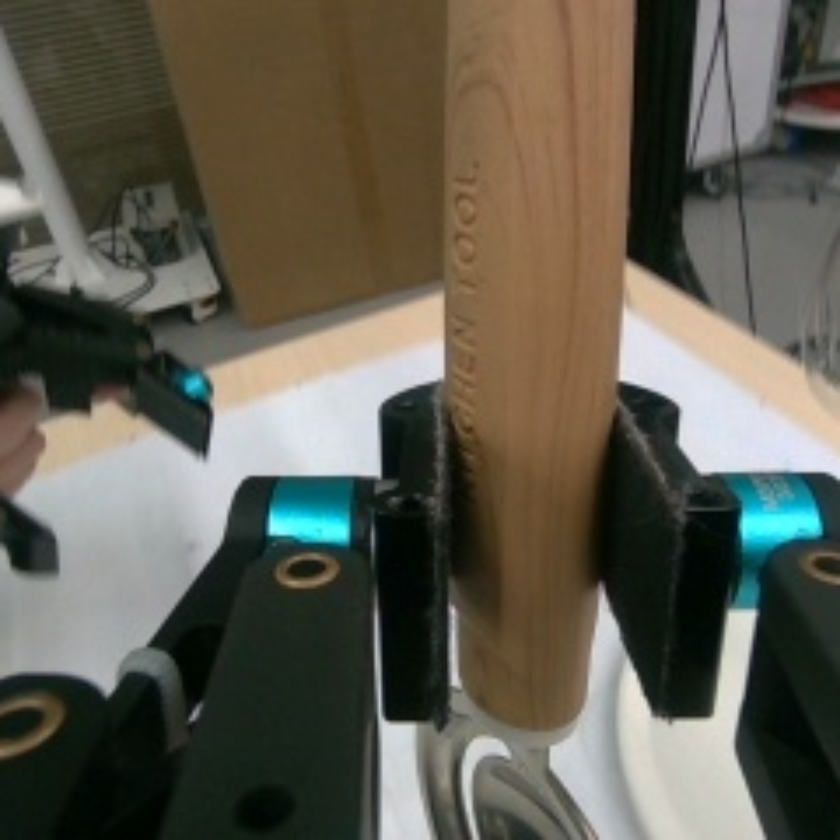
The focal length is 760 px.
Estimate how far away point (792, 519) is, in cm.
7.4
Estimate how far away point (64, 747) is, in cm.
4.7
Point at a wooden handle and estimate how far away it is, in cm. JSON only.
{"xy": [540, 50], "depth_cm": 7.9}
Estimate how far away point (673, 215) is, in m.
1.405
